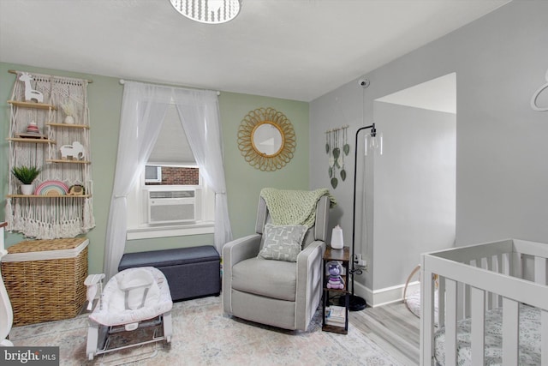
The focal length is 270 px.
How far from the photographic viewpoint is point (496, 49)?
5.67ft

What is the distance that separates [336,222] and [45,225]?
304 cm

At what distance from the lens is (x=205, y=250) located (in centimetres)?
305

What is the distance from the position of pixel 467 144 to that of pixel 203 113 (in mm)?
2644

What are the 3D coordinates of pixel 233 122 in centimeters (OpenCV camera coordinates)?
(-52, -77, 342)

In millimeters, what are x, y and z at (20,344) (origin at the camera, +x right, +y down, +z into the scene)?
(-1928, 1222, 2043)

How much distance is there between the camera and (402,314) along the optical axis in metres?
2.55

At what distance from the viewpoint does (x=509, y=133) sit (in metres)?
1.67

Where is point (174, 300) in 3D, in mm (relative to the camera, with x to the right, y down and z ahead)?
(-1024, 1204, 2762)

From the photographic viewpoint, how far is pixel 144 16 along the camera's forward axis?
1.81 m

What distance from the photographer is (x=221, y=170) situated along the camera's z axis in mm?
3283

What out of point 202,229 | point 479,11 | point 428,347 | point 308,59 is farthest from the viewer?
point 202,229

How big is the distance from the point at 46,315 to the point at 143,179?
4.92ft

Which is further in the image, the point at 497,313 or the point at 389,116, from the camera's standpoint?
the point at 389,116

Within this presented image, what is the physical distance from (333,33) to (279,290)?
2032mm

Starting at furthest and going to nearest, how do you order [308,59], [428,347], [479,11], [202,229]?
[202,229], [308,59], [479,11], [428,347]

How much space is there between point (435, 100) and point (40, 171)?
3.94 m

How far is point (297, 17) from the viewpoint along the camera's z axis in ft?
5.95

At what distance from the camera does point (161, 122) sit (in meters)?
3.05

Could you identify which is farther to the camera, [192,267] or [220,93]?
[220,93]

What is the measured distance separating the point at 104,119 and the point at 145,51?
3.34 feet

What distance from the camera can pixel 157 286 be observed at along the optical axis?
2.18 m

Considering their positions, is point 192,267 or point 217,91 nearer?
point 192,267
